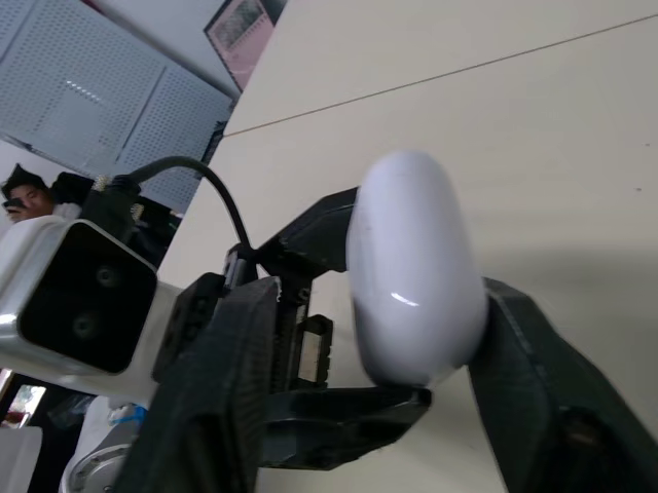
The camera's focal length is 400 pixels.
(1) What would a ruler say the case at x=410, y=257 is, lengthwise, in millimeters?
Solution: 49 mm
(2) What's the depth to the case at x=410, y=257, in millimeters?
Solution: 75 mm
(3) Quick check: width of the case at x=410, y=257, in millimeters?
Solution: 25 mm
